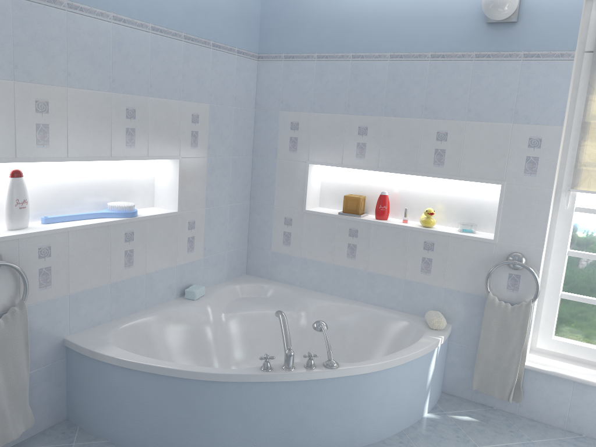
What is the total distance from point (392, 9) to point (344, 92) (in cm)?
57

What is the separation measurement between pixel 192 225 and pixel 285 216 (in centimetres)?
70

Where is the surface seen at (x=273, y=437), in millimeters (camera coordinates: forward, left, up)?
(2433, 117, -1011)

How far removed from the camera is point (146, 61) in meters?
2.77

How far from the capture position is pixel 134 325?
2868mm

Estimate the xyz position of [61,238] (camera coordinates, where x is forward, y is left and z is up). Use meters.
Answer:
(2.48, 1.13, -0.07)

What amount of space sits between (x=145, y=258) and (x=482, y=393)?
2.16 meters

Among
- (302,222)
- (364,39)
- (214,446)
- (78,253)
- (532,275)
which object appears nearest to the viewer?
(214,446)

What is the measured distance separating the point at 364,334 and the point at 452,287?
63 cm

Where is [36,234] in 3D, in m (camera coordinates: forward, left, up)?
(2.36, 1.19, -0.05)

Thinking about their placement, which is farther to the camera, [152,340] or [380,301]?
[380,301]

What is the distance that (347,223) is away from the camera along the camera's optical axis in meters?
3.43

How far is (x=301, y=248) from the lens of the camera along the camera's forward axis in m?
3.63

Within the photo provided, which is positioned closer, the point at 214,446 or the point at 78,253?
the point at 214,446

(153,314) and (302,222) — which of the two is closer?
(153,314)

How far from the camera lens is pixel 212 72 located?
323 cm

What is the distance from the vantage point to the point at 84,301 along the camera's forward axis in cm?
265

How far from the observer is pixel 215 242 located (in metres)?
3.51

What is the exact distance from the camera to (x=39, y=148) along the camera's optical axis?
91.0 inches

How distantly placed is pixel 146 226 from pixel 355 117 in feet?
4.79

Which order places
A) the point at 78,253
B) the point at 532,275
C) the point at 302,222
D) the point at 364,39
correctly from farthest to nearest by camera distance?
1. the point at 302,222
2. the point at 364,39
3. the point at 532,275
4. the point at 78,253

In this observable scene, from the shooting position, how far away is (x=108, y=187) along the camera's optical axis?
291cm

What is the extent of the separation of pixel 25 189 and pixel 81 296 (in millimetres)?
606
